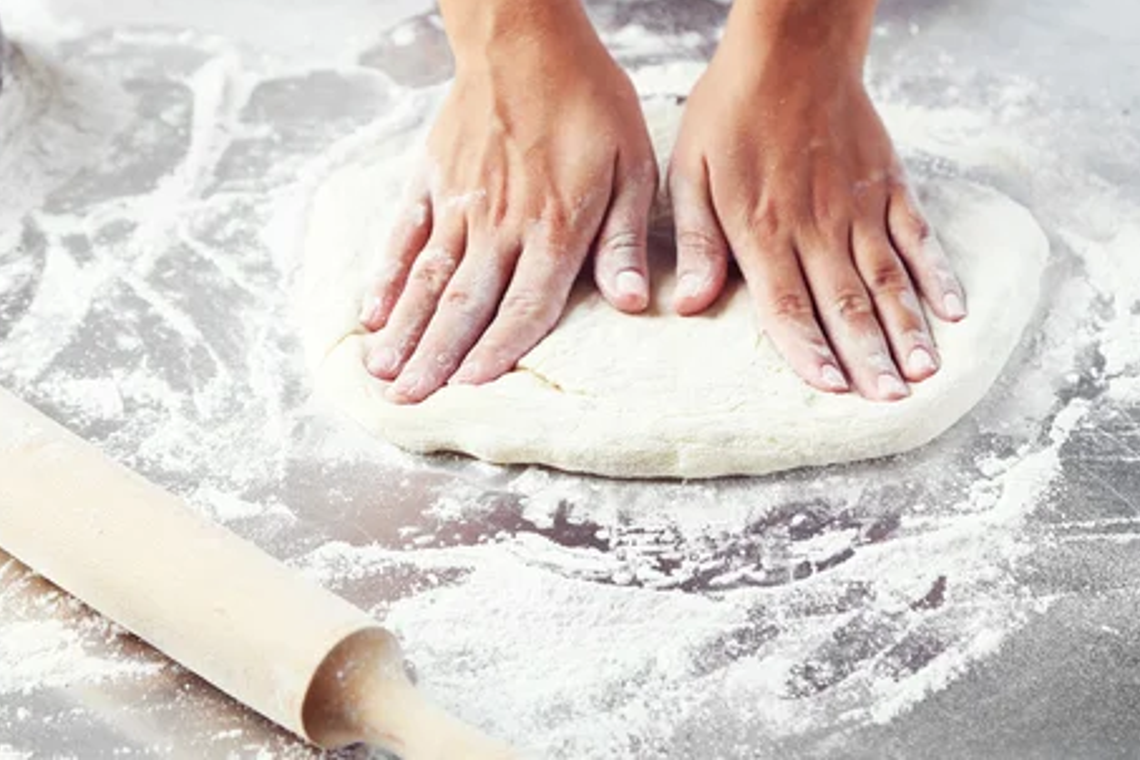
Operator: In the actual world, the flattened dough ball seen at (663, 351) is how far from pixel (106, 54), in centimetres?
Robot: about 42.2 centimetres
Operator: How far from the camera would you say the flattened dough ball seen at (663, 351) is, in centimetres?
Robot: about 109.9 centimetres
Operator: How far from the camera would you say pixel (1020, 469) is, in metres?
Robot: about 1.057 metres
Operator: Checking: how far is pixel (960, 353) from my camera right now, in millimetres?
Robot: about 1098 millimetres
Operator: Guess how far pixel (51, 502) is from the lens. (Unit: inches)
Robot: about 38.7 inches
